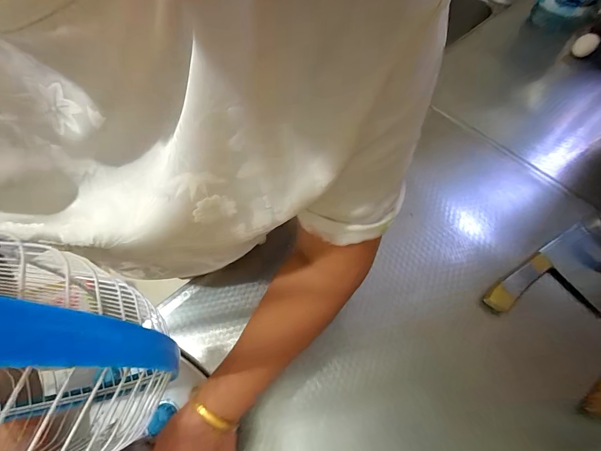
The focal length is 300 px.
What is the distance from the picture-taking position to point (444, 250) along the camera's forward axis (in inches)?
25.76

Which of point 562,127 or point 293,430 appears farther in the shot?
point 562,127

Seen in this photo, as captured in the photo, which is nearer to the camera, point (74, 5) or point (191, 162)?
point (74, 5)

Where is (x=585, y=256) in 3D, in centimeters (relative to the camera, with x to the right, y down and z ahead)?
(65.3, 7.0, 68.8)

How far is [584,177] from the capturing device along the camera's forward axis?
761 mm

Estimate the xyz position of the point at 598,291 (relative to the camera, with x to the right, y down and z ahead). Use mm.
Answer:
(655, 144, 660)

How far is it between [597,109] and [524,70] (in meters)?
0.244

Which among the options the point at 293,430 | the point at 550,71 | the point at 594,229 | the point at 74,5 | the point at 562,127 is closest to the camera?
the point at 74,5

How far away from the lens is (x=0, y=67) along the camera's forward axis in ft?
0.438

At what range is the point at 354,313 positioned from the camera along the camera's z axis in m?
0.454

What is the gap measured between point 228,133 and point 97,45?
0.061m

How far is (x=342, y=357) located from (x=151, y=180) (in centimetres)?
36.0

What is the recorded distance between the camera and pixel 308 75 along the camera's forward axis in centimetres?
14.2

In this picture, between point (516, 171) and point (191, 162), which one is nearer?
point (191, 162)

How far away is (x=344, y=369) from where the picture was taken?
1.380 feet

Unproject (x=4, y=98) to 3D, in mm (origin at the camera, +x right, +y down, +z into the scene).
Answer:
(-136, -59, 139)

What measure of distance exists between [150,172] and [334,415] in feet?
1.260

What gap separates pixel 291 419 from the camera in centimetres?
39.7

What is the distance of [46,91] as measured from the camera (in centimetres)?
14.4

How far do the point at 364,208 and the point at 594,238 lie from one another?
0.722 meters

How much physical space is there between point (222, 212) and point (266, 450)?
0.354 meters

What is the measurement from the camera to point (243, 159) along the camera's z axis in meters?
0.154

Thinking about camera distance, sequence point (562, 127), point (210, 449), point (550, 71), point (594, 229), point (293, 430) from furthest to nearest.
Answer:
point (562, 127)
point (550, 71)
point (594, 229)
point (293, 430)
point (210, 449)
